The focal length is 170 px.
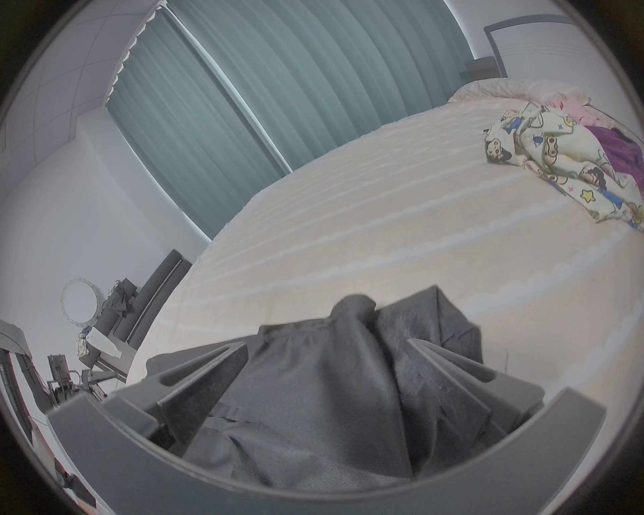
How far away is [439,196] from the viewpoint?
20.7 centimetres

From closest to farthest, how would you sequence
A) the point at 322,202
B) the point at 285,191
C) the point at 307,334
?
the point at 307,334, the point at 322,202, the point at 285,191

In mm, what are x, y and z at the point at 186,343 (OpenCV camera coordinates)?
(-279, 178, 281)

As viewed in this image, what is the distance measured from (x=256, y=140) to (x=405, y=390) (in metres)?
1.743

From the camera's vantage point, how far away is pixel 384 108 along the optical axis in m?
1.007

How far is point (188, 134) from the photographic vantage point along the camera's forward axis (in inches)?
47.69

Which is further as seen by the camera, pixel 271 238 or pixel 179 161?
pixel 179 161

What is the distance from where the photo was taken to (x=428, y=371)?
0.063 meters

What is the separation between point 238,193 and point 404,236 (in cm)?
191.7

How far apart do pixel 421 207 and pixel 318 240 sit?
16.5cm

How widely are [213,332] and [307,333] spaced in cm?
21.5

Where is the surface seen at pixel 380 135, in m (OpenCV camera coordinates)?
(0.270, -0.559, 0.672)

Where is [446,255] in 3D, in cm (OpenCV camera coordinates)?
(12.1, -0.2, 14.6)

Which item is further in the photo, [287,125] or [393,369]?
[287,125]

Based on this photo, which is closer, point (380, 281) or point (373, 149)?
point (380, 281)

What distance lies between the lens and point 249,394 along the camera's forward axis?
124 millimetres

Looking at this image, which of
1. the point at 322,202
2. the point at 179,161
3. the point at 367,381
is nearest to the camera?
the point at 367,381

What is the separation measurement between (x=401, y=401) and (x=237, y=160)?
74.31 inches

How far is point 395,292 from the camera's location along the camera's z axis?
152 mm

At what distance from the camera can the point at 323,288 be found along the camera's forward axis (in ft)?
0.668

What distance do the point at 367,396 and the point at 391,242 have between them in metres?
0.161

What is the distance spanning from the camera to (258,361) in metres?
0.151

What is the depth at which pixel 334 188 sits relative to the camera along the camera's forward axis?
43.8cm
